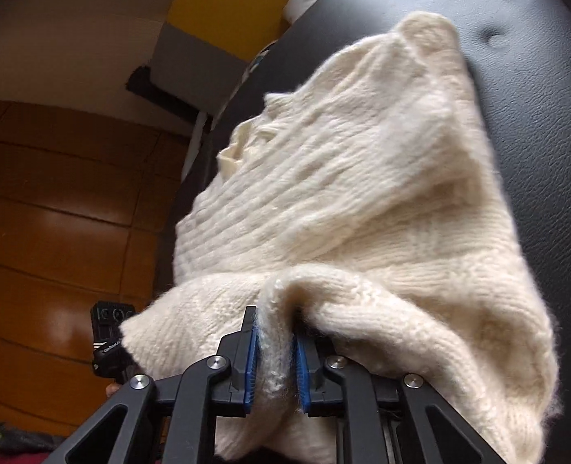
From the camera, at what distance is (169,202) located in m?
1.45

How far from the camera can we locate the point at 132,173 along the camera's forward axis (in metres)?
1.34

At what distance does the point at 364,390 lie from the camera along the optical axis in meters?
0.06

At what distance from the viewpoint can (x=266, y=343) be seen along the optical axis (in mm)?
98

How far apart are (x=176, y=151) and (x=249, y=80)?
1334 millimetres

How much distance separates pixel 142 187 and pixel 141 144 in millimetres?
329

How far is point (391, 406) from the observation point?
62mm

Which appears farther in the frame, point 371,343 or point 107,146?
point 107,146

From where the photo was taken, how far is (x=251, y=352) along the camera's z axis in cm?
8.8

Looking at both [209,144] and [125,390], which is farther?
[209,144]

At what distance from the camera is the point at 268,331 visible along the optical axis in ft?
0.33

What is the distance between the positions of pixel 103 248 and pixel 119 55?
1111 mm

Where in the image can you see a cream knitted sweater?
[354, 189]

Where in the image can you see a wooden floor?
(48,226)

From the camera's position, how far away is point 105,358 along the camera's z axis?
0.825ft

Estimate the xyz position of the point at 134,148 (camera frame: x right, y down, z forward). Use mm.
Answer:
(-989, -575, 1384)

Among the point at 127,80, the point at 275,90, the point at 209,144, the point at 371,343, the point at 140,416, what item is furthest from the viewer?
the point at 127,80

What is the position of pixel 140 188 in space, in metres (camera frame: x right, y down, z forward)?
(-0.891, -0.283, 1.351)

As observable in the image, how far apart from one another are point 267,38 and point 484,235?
3.247ft
